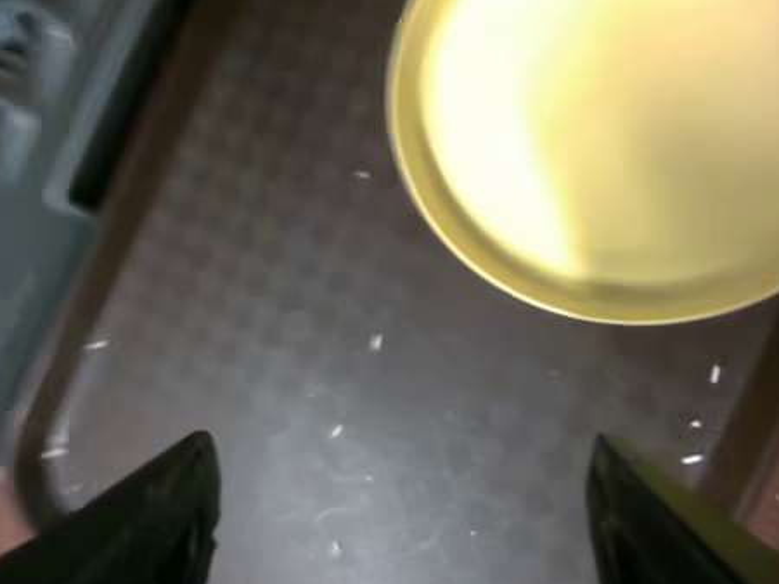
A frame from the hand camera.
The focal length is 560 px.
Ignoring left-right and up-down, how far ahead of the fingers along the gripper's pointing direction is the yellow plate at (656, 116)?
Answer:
roughly 15 cm
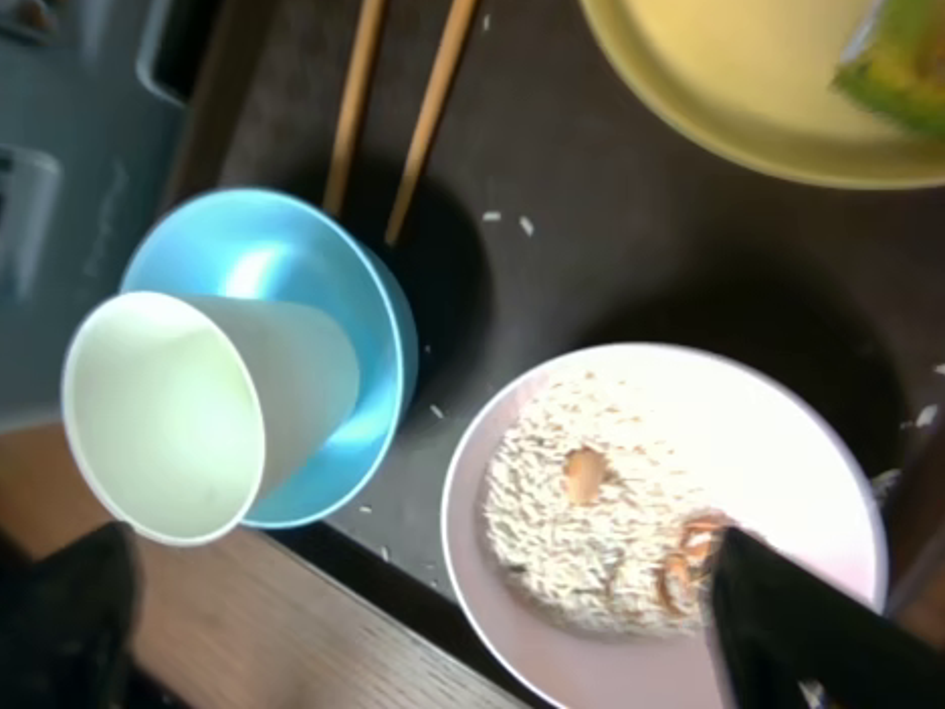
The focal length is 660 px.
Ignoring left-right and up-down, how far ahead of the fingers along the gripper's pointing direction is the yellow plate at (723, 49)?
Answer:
roughly 15 cm
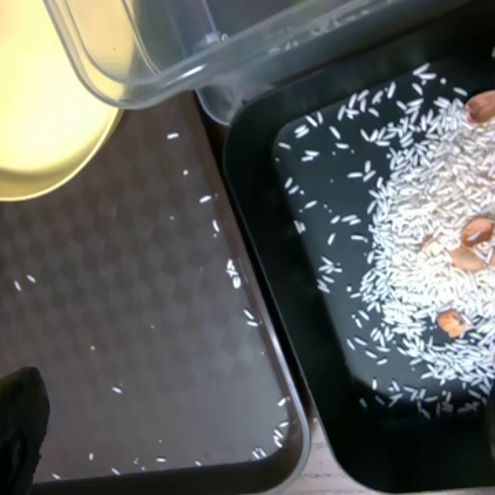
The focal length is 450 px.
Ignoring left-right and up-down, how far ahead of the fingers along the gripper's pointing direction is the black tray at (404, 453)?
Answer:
roughly 9 cm
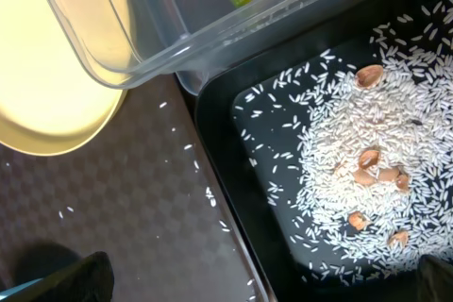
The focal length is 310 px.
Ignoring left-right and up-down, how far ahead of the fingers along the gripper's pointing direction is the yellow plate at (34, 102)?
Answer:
roughly 18 cm
